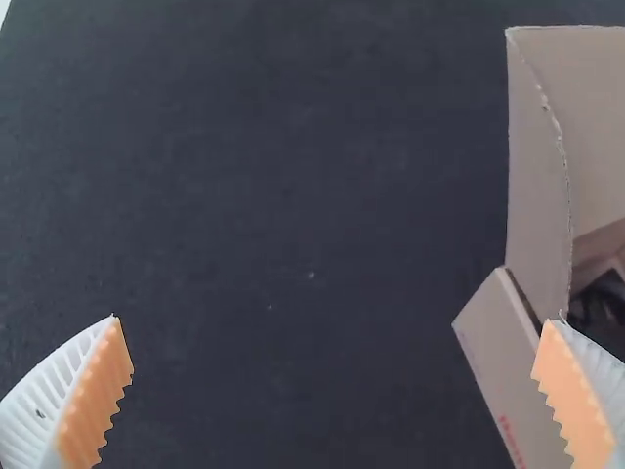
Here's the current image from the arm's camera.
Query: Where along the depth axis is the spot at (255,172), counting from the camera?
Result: about 0.397m
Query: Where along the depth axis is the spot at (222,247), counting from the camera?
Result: about 0.364m
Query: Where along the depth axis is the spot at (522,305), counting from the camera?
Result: about 0.267m
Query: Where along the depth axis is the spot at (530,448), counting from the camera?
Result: about 0.274m
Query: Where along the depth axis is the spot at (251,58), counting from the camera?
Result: about 0.458m
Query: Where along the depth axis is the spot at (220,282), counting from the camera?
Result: about 0.351m
